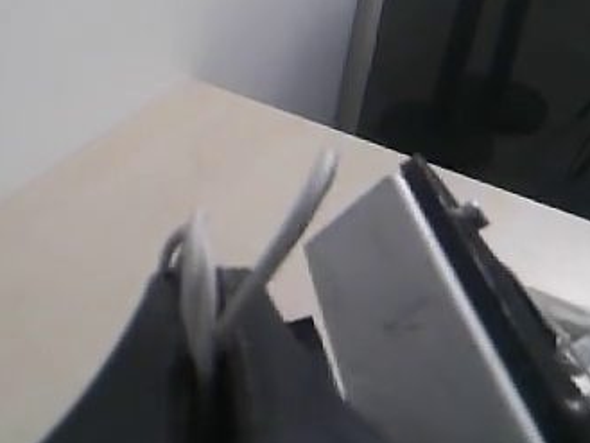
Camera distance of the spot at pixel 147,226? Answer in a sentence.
The spot at pixel 147,226 has a depth from the camera of 77.5 cm.

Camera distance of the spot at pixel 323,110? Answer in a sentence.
The spot at pixel 323,110 has a depth from the camera of 149.1 cm.

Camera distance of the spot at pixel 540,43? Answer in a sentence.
The spot at pixel 540,43 has a depth from the camera of 313.7 cm.

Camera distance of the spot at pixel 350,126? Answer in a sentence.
The spot at pixel 350,126 has a depth from the camera of 156.4 cm.

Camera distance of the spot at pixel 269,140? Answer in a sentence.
The spot at pixel 269,140 has a depth from the camera of 93.0 cm.

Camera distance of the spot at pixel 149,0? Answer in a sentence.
The spot at pixel 149,0 has a depth from the camera of 85.3 cm.

